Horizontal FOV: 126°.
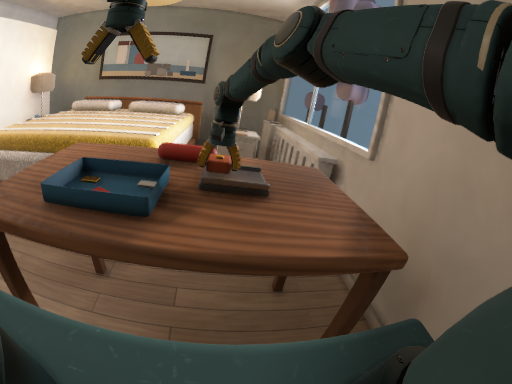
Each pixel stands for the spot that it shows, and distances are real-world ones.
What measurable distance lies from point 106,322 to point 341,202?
3.936 ft

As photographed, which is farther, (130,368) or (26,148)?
(26,148)

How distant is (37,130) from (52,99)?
3258 millimetres

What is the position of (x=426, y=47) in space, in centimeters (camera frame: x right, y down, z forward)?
(10.1, -8.6, 9.2)

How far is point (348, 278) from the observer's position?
1.447 metres

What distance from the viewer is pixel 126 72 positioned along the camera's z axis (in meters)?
3.212

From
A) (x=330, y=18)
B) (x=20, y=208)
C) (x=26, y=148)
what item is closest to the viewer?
(x=330, y=18)

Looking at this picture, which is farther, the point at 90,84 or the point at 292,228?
the point at 90,84

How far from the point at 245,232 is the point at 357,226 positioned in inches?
12.50

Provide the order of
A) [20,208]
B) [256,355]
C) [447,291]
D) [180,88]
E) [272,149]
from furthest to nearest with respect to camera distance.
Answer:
[180,88] → [272,149] → [447,291] → [20,208] → [256,355]

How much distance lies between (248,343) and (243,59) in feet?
12.831

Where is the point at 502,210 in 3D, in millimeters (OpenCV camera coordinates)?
(910, 68, 506)

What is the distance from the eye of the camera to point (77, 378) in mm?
66

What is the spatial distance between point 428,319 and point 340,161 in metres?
1.355

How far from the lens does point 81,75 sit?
308.2 centimetres

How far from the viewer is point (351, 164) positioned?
1.644 m

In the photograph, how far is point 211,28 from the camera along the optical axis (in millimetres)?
3186

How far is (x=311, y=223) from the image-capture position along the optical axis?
0.561 m

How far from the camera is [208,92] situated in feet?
11.975

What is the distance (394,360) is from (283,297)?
1334mm

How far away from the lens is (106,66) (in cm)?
308.9

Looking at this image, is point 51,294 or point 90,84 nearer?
point 51,294

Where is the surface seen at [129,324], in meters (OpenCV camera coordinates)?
(-0.624, 0.653, 0.896)
